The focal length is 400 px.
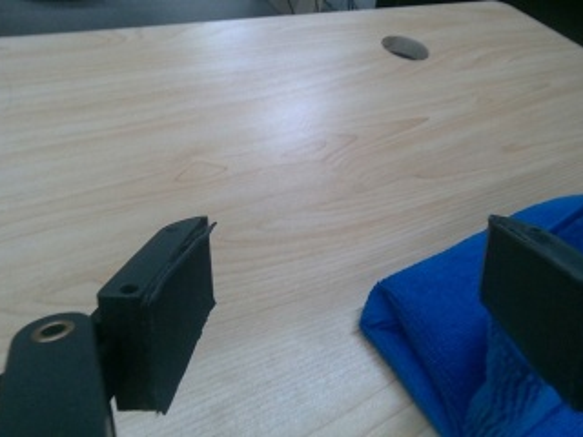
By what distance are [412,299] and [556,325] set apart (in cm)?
11.1

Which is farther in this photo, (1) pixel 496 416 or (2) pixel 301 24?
(2) pixel 301 24

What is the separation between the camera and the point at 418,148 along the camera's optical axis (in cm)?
28.6

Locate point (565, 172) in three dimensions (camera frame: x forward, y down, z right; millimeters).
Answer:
(294, -36, 210)

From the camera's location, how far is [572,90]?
387 mm

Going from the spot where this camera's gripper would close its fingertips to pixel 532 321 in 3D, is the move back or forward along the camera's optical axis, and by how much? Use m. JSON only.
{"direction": "back", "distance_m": 0.037}

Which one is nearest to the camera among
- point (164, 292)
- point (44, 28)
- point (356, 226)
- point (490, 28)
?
point (164, 292)

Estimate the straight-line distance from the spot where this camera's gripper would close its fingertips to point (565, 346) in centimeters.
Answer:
6.0

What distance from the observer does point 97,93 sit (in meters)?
0.274

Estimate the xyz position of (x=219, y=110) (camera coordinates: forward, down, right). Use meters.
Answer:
(0.282, -0.077, -0.051)

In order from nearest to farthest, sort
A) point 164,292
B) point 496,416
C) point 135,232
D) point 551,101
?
point 164,292 < point 496,416 < point 135,232 < point 551,101

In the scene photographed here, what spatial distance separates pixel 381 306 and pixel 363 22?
1.121 feet

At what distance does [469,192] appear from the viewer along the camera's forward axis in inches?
10.37

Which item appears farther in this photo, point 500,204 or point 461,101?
point 461,101

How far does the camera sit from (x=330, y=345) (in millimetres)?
181

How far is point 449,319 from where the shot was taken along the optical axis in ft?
0.559

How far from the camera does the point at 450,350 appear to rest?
0.163m

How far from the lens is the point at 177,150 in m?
0.250

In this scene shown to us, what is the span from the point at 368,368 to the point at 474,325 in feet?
0.164

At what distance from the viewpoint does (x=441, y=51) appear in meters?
0.397

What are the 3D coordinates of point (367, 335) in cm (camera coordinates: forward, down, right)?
(18.6, 5.6, 3.6)

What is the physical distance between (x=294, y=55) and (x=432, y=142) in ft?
0.480

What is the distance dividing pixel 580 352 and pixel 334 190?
7.40 inches

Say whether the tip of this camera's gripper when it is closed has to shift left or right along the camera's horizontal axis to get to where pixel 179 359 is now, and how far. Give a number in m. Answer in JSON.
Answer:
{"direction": "left", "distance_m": 0.036}

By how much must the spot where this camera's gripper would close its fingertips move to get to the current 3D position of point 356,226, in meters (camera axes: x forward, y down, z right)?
(0.116, -0.003, 0.024)

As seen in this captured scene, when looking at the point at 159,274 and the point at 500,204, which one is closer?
the point at 159,274

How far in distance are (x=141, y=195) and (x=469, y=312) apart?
17.8 centimetres
